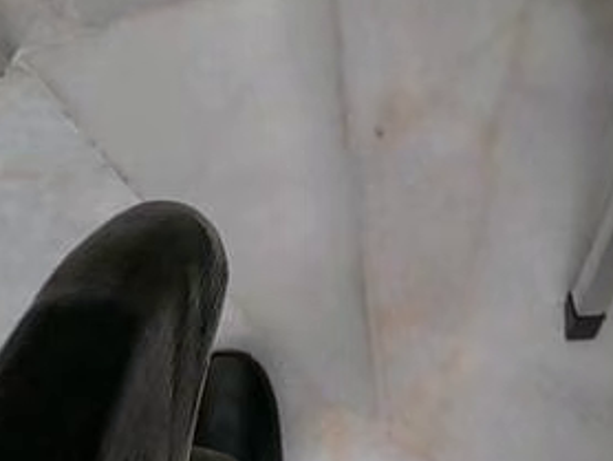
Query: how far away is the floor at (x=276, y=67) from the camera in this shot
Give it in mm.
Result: about 643 mm
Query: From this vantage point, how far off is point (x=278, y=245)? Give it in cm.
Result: about 64.1 cm
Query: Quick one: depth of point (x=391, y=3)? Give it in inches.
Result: about 25.3 in
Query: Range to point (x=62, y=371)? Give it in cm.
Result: about 6.7 cm
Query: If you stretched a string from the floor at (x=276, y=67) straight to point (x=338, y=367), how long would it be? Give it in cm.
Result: about 22.1 cm
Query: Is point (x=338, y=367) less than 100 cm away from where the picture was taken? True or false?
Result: true
